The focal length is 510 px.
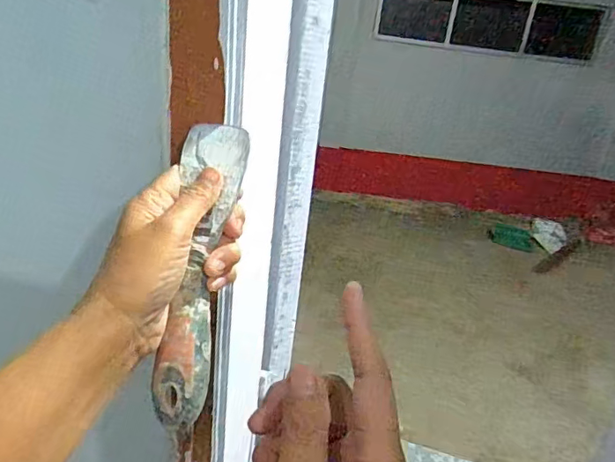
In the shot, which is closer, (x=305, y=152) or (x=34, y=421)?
(x=34, y=421)

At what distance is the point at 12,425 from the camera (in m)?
0.245

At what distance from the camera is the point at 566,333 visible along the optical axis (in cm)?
188.8

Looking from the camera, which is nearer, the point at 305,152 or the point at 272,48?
the point at 272,48

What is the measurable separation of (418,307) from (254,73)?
1958mm

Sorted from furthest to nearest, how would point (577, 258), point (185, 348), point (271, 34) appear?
point (577, 258) > point (271, 34) > point (185, 348)

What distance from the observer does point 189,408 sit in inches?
12.00

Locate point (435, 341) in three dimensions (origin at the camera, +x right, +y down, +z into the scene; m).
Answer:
(0.544, 0.469, 2.162)

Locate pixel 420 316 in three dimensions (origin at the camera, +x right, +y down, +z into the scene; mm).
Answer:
(495, 372, 2229)

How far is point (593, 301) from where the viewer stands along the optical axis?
1829 mm

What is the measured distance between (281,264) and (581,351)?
1685 mm

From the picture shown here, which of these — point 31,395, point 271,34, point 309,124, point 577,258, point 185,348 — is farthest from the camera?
point 577,258

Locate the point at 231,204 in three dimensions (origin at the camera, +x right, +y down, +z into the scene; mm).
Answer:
(-48, -16, 324)

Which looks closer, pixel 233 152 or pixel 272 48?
pixel 233 152

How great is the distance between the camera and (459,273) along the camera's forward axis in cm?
221.1

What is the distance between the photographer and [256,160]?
0.451 m

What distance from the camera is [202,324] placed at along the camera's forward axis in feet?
1.026

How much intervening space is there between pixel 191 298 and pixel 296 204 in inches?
7.86

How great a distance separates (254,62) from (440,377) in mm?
1960

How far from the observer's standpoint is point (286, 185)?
0.478m

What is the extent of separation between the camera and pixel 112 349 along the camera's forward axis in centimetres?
27.2

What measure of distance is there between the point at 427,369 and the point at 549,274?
24.89 inches

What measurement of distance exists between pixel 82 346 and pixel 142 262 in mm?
52
